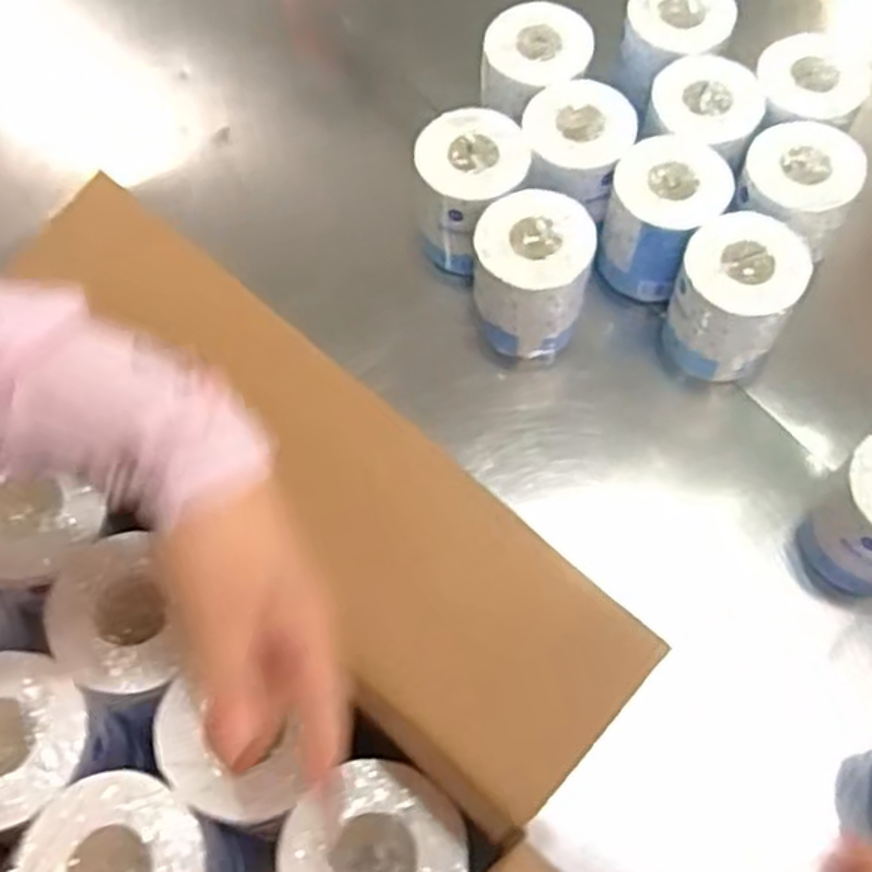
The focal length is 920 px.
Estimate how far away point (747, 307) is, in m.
0.76
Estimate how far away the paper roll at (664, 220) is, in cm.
83.9
